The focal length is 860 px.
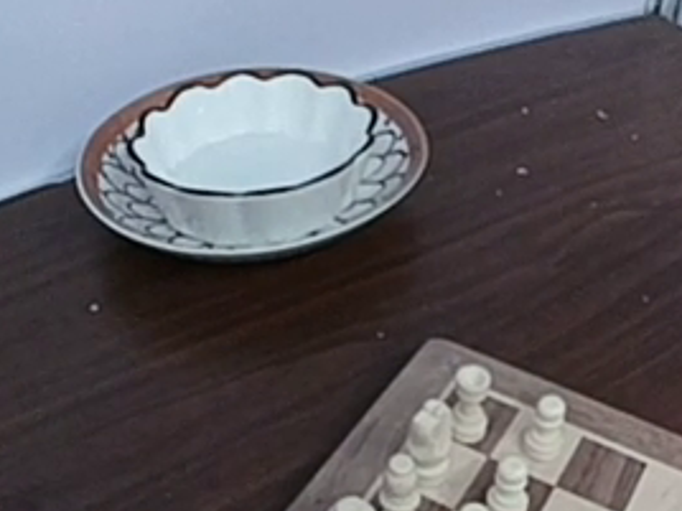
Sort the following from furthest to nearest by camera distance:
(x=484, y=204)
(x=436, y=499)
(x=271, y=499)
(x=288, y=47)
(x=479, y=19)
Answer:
(x=479, y=19)
(x=288, y=47)
(x=484, y=204)
(x=271, y=499)
(x=436, y=499)

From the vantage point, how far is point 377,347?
1.385 ft

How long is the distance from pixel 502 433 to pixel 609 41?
501 millimetres

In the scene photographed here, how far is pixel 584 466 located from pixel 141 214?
26.4cm

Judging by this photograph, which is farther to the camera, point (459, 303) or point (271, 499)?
point (459, 303)

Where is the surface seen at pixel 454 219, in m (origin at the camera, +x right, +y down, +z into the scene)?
(0.067, -0.021, 0.506)

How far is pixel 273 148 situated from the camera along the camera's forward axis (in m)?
0.533

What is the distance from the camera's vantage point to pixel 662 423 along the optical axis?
37.8cm

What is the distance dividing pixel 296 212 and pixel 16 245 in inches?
7.18

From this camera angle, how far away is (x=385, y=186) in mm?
484

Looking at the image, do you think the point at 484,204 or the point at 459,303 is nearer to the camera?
the point at 459,303

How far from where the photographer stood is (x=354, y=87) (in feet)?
1.829

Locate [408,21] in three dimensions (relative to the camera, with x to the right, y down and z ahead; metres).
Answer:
(0.051, -0.191, 0.682)

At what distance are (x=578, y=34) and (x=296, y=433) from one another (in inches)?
20.27

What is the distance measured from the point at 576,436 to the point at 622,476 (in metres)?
0.027

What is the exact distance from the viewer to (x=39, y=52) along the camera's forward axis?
20.73 inches

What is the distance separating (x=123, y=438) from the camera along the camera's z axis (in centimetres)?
37.9

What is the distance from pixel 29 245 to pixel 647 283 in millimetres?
363

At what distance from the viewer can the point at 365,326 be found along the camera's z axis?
43.5 centimetres

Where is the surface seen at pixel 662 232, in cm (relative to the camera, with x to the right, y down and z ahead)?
(19.6, -1.7, 50.1)

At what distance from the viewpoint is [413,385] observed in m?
0.367

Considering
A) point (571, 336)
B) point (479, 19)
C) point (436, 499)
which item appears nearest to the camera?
point (436, 499)
